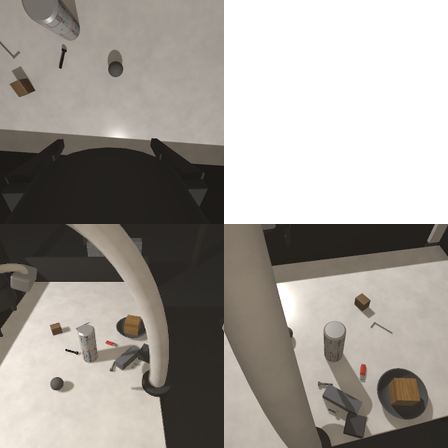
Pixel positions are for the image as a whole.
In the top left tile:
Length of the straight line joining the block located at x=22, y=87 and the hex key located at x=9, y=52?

3.8 in

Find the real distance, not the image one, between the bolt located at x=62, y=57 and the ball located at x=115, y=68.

5.7 in

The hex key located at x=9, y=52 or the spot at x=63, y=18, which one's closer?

The spot at x=63, y=18

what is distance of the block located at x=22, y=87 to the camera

12.2 in

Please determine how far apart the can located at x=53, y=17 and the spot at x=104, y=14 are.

6.2 in

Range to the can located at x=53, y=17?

6.9 in

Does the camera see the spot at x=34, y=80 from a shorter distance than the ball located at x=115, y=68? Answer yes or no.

No

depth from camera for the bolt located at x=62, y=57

12.1 in

